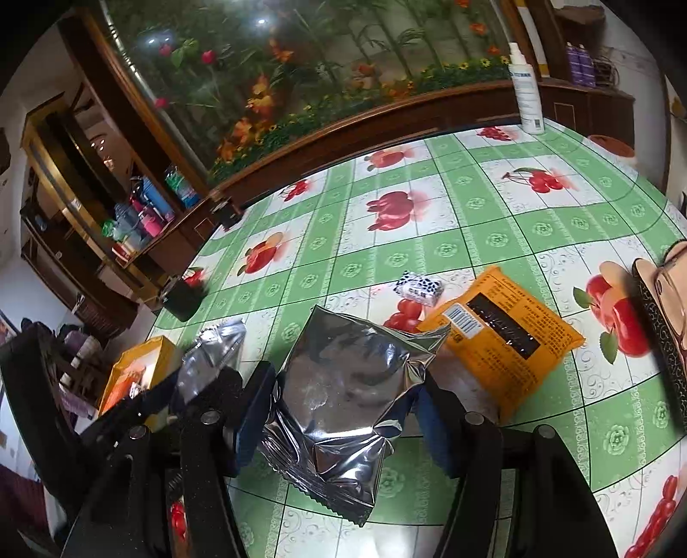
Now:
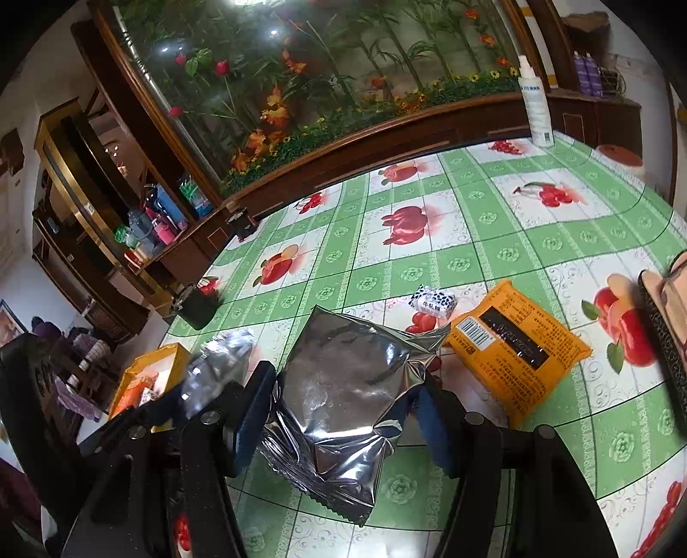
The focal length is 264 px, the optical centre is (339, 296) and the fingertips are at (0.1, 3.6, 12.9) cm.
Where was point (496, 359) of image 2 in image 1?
[485, 348]
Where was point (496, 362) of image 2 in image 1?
[485, 351]
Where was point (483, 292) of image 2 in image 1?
[471, 278]
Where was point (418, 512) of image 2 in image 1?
[406, 506]
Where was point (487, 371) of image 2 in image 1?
[476, 360]
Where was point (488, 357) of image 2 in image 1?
[476, 345]
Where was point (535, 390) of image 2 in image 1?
[526, 380]
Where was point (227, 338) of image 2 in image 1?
[220, 327]
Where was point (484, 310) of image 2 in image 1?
[472, 297]
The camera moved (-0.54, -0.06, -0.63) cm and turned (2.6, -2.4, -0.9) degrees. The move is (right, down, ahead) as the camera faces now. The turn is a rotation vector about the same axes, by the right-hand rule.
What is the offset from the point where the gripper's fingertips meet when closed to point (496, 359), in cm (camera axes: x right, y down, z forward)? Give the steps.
Match in image 1: (485, 348)
Lens distortion: too large to triangulate
Depth: about 14.4 cm
Right of the camera: about 10.1 cm
Down from the camera: about 4.1 cm
Offset = (right, down, depth) - fingertips = (10.1, 4.1, 14.4) - (0.1, 3.6, 12.9) = (10.0, 0.5, 1.5) cm
Between the fingers? no
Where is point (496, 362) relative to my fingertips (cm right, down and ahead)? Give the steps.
Match in image 1: (485, 351)
Lens distortion: too large to triangulate
Depth: about 14.3 cm
Right of the camera: about 10.0 cm
Down from the camera: about 4.3 cm
Offset = (right, down, depth) - fingertips = (10.0, 4.3, 14.3) - (0.1, 3.6, 12.9) = (9.9, 0.7, 1.4) cm
Between the fingers? no
